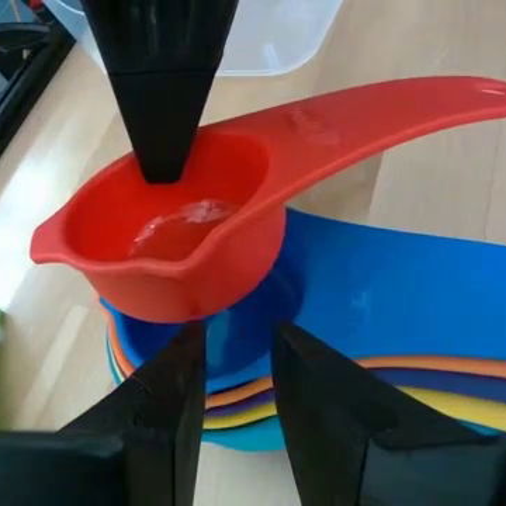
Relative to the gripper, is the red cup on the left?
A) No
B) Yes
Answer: B
